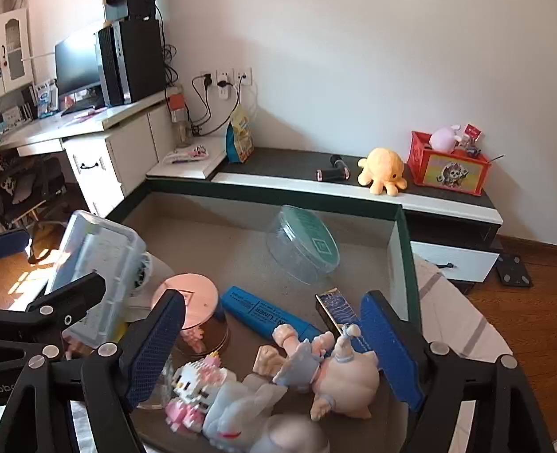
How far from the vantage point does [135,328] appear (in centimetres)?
7.9

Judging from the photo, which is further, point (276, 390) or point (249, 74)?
point (249, 74)

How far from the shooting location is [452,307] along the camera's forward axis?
20.6 centimetres

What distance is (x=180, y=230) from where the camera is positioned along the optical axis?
0.294 m

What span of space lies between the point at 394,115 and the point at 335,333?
1.115 metres

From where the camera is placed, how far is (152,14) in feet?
2.776

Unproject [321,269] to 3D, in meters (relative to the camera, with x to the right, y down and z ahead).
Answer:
(0.035, 0.035, 0.221)

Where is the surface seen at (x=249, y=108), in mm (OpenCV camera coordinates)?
(-133, -541, 1168)

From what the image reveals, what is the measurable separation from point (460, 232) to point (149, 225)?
3.488 ft

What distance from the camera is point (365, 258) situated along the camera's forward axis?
0.258 meters

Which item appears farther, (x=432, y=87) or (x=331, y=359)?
(x=432, y=87)

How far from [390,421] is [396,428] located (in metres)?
0.013

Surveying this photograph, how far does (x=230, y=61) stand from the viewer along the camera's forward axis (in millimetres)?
1044

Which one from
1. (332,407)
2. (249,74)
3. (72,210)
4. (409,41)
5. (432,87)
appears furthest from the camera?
(72,210)

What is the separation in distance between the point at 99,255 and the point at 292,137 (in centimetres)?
115.6

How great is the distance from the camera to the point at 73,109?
1108 millimetres

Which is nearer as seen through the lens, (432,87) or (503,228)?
(432,87)

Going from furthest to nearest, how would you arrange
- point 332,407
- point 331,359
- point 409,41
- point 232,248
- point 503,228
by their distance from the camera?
point 503,228 > point 409,41 > point 232,248 > point 331,359 > point 332,407

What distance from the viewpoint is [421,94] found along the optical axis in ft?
3.109

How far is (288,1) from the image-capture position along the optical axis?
83.6 centimetres

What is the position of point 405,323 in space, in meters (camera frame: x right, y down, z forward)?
(0.045, 0.034, 0.086)

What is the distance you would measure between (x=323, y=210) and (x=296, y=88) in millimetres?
994

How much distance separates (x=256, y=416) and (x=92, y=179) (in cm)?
114.5
